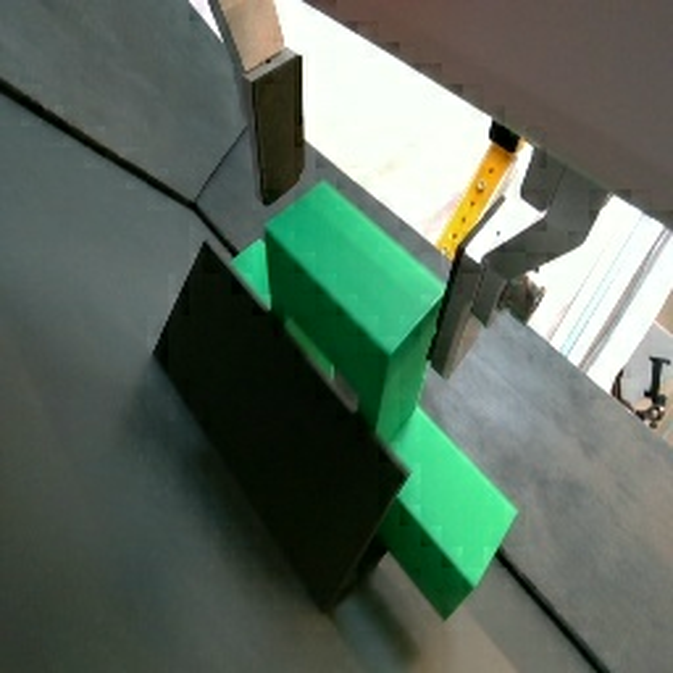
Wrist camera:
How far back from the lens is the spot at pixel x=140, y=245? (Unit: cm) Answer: 29.7 cm.
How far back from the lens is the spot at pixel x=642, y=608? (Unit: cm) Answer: 31.4 cm.
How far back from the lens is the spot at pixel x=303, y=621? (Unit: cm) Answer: 13.6 cm.
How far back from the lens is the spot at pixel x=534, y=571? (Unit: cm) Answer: 32.1 cm.
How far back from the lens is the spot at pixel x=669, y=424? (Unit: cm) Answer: 114.9 cm.
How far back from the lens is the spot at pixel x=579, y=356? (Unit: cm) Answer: 48.4 cm.
